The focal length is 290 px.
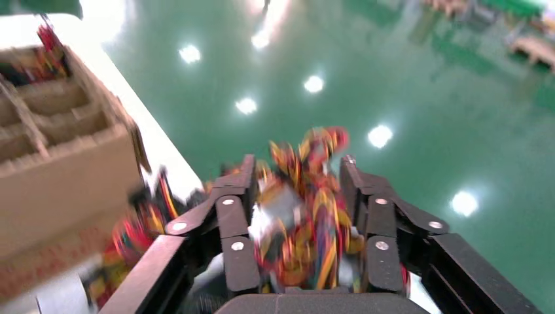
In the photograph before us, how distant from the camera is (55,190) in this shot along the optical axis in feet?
1.185

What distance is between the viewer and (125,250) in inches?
7.89

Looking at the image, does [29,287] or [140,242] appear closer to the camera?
[140,242]

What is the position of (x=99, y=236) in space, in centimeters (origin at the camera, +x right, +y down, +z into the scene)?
(-28.1, 11.9, 44.2)

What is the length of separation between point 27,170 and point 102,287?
20.5 cm

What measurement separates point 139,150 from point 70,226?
14.7 centimetres

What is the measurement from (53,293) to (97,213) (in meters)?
0.228

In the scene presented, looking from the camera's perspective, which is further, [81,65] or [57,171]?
[81,65]

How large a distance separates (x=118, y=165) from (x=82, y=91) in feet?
0.547

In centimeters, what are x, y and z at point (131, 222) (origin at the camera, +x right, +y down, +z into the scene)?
(-10.8, 4.5, 20.7)

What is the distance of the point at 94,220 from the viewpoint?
437 millimetres

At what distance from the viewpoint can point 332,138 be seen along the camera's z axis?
14.48 inches

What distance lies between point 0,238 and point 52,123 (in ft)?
0.515

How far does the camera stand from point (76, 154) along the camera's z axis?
1.151 ft

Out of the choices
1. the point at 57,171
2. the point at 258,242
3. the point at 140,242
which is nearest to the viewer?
the point at 140,242

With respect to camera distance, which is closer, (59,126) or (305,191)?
(305,191)

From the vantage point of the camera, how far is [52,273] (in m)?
0.403

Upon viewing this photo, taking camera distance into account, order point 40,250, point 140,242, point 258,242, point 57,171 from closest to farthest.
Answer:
1. point 140,242
2. point 258,242
3. point 57,171
4. point 40,250

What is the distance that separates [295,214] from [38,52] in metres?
0.498

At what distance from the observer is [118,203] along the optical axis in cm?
45.0

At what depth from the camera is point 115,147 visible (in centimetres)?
38.5

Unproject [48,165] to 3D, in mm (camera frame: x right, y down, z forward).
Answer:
(-274, 7, 334)

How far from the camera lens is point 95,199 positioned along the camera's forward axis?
1.356ft
